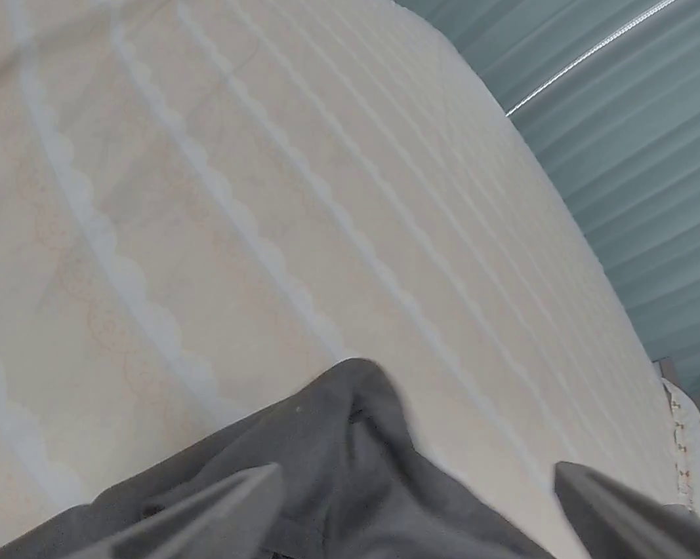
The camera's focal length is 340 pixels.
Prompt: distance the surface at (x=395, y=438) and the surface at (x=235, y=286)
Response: About 12.2 cm apart.

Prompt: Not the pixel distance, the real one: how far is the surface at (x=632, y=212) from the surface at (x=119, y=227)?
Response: Roughly 149.7 cm in a straight line.

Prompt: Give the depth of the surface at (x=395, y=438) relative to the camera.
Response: Its depth is about 17.7 cm.

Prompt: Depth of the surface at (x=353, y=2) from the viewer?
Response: The camera is 55.9 cm from the surface at (x=353, y=2).

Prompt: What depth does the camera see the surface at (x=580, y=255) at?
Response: I'd say 75.4 cm.

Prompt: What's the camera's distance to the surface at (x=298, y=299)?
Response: Approximately 20.5 cm.

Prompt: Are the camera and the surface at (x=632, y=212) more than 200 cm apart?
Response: No.

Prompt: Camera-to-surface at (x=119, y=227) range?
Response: Maybe 16.1 cm.

